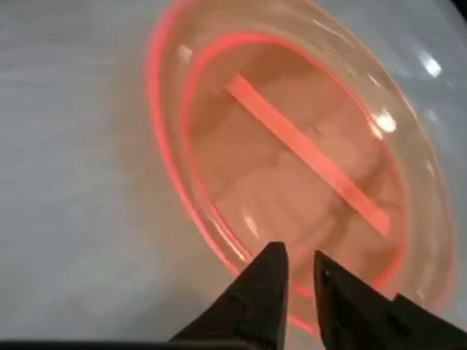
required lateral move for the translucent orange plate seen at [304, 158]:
right
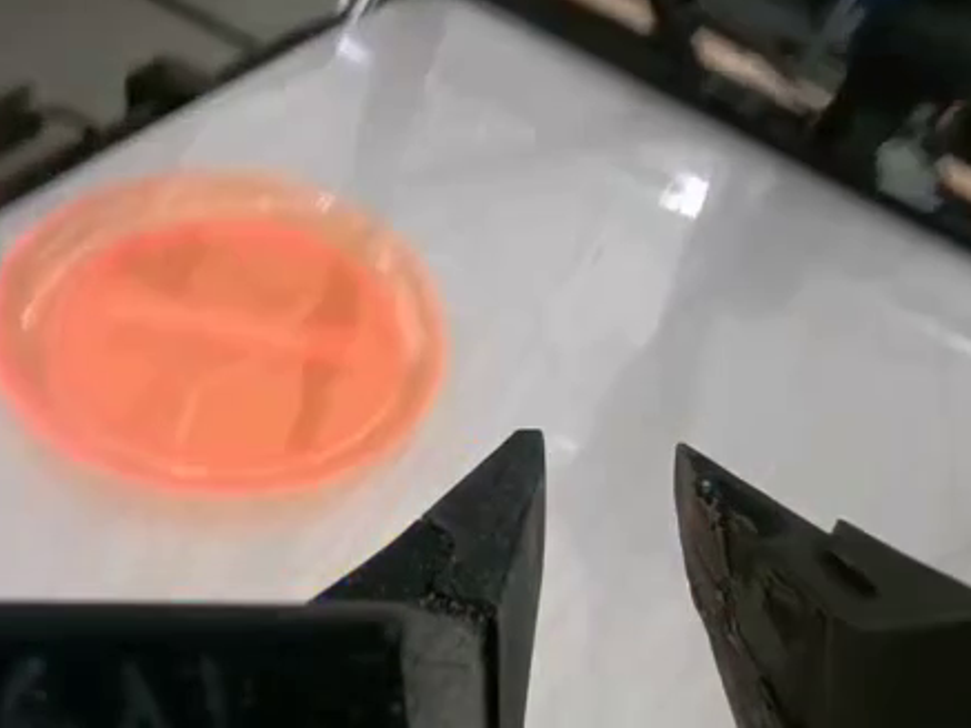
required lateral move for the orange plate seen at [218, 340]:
left
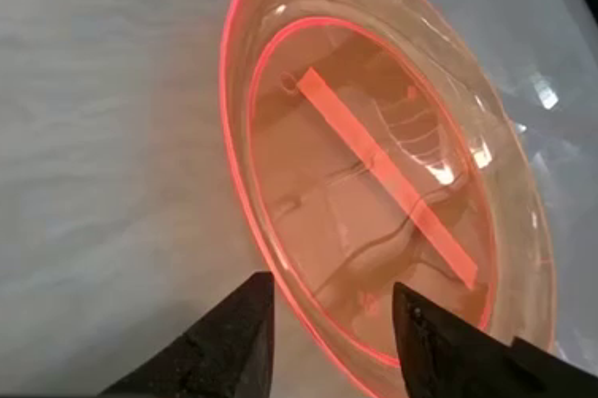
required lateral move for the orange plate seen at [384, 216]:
right
